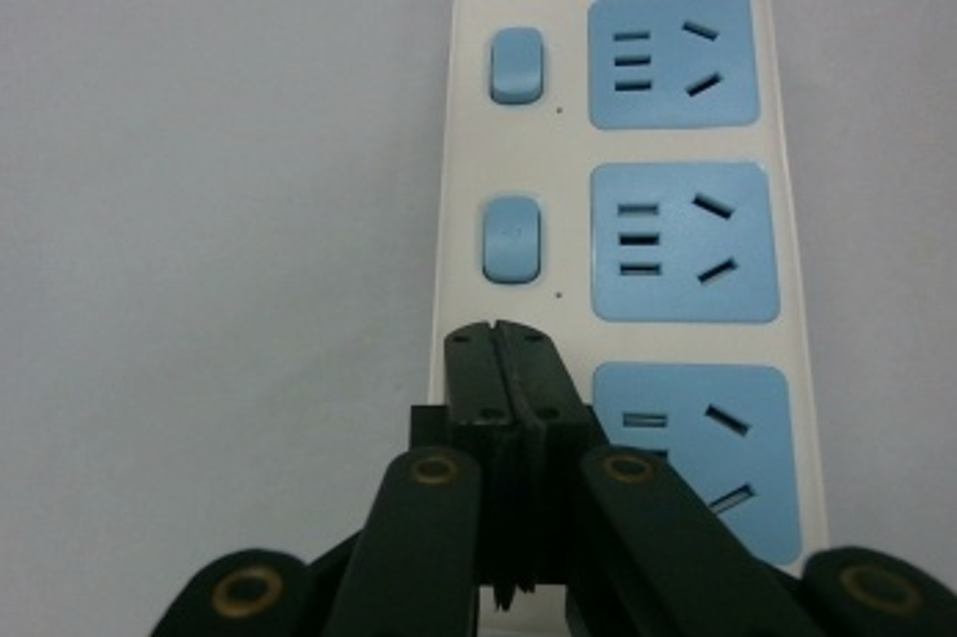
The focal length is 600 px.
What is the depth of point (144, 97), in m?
0.184
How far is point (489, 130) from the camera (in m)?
0.130
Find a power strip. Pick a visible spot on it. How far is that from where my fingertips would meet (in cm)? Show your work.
Where the fingertips would meet: pixel (498, 365), depth ≈ 11.2 cm
Power strip: pixel (621, 233), depth ≈ 11.9 cm
Forward = object depth − fingertip depth = 11.9 − 11.2 = 0.7 cm
Right of the fingertips ≈ 2.5 cm
Down from the fingertips ≈ -2.6 cm
Total distance = √(forward² + right² + down²) = √(0.7² + 2.5² + (-2.6)²) = 3.7 cm
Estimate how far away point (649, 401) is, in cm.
11.0
